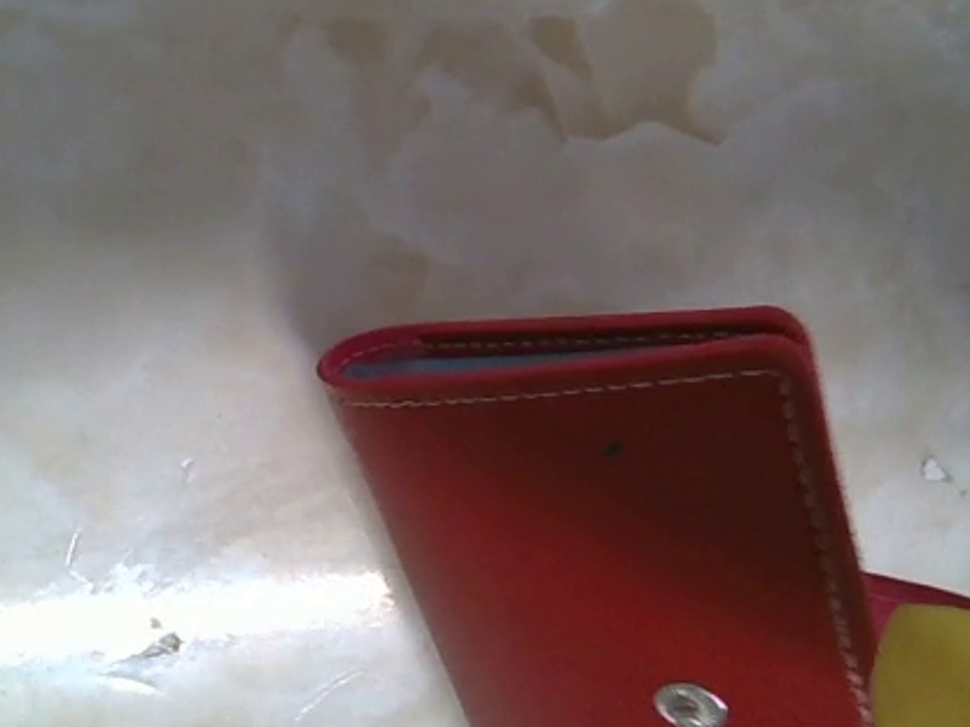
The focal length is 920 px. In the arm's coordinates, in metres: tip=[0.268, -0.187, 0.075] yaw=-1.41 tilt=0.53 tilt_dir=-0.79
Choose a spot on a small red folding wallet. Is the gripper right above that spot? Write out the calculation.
Small red folding wallet: pixel (609, 502)
Going straight down, the gripper lands at: (252, 466)
Gap right in the picture: about 0.027 m
Gap up in the picture: about 0.010 m (measured in the arm's xy plane; from this camera angle, the point appears below the landing spot)
Picture right, in the arm's axes = (cos(yaw), sin(yaw)) = (cos(-1.41), sin(-1.41)) = (0.160, -0.987)
Picture up, in the arm's axes = (-sin(yaw), cos(yaw)) = (0.987, 0.160)
Move = gap right * picture right + gap up * picture up = 0.027 * (0.160, -0.987) + 0.010 * (0.987, 0.160) = (0.014, -0.025) m
Goal = tip + move = (0.268, -0.187) + (0.014, -0.025) = (0.282, -0.212) m
Distance to move = sqrt(0.014^2 + (-0.025)^2) = 0.029 m
Lined up (within 0.02 m)? 0.029 >= 0.02, so no
